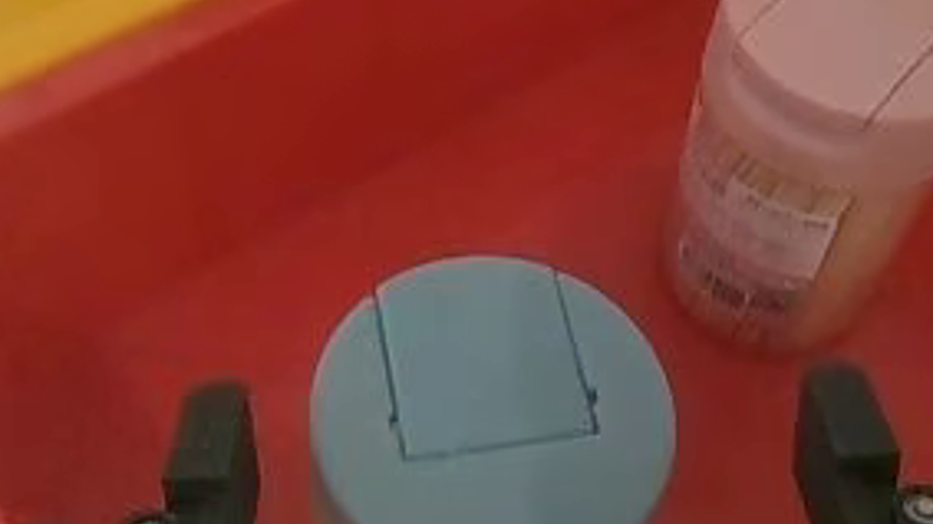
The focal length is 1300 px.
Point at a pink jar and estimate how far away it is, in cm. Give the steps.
Position in the image: (852, 51)
Edges: (700, 82), (927, 188)
Size in the image = sqrt((927 - 700)**2 + (188 - 82)**2) = 251 px
True size ~ 4.4 cm
Distance from the camera = focal length * true size / size in the image = 1300 * 4.4 / 251 = 22.8 cm
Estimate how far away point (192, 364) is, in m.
0.27
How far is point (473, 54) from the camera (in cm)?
29.1
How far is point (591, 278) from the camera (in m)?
0.28
